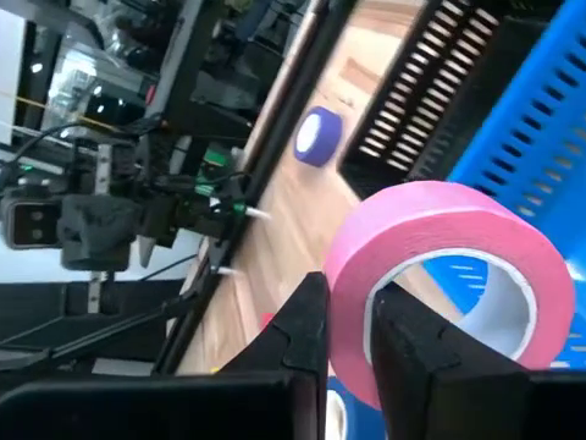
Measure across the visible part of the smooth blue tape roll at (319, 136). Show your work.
Physical size: about 6.0 cm
Opposite edges: (305, 163), (331, 112)
Size in the image = sqrt((331 - 305)^2 + (163 - 112)^2) = 57 px
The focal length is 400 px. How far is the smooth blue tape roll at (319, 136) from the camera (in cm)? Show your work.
Depth = focal length * physical size / size in the image = 400 * 6.0 / 57 = 42.1 cm
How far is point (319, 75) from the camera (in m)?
0.512
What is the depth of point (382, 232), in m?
0.089
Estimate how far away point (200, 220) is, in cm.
56.4
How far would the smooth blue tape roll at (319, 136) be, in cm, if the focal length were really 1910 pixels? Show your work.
Depth = focal length * physical size / size in the image = 1910 * 6.0 / 57 = 201.1 cm
